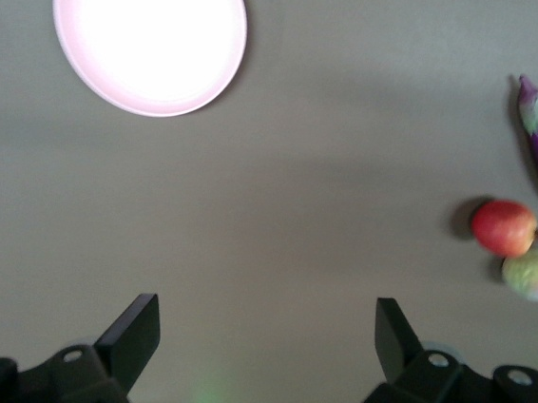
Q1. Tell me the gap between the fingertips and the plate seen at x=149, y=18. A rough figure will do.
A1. 15 inches.

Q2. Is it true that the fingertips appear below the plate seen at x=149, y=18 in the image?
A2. Yes.

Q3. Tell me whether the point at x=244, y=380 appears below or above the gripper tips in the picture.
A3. Below.

